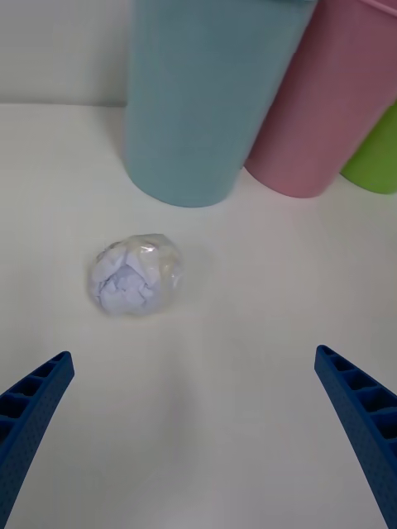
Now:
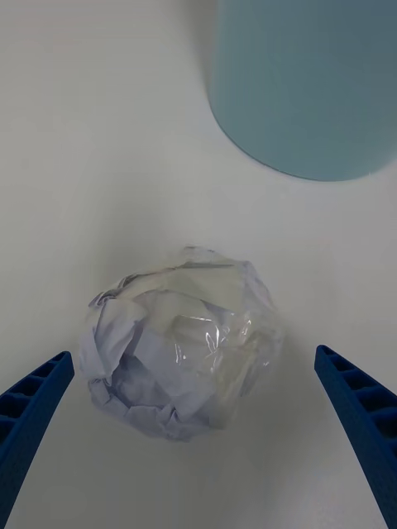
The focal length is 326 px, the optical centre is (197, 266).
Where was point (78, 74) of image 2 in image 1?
[39, 158]
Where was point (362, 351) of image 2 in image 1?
[227, 279]
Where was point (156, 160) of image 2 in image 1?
[101, 202]
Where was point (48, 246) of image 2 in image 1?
[48, 251]
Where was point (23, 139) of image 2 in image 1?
[13, 197]
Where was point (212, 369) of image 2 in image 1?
[158, 266]
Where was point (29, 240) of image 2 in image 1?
[35, 249]
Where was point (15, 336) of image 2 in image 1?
[42, 296]
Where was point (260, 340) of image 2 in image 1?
[175, 259]
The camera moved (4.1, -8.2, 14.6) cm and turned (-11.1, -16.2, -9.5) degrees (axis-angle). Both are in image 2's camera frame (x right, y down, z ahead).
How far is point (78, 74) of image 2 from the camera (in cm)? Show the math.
Match in image 1: (39, 158)
Lens distortion: small
Corrected for the turn = (39, 158) rotated by (11.1, 16.2, 9.5) degrees = (157, 77)
Shift in x = 157 - 78 = 79 px
Pixels from centre = 157 - 197 = -40 px
Depth = (focal length × move right - pixels from centre × move ahead) / shift = (326 × 4.1 - (-40) × 14.6) / 79 = (1336.6 - (-584)) / 79 = 1920.6 / 79 = 24.3 cm
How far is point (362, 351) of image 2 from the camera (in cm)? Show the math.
Match in image 1: (227, 279)
Lens distortion: small
Corrected for the turn = (227, 279) rotated by (11.1, 16.2, 9.5) degrees = (328, 227)
Shift in y = 227 - 351 = -124 px
Pixels from centre = 227 - 266 = -39 px
Depth = (focal length × move down - pixels from centre × move ahead) / shift = (326 × (-8.2) - (-39) × 14.6) / (-124) = (-2673.2 - (-569.4)) / (-124) = -2103.8 / (-124) = 17.0 cm
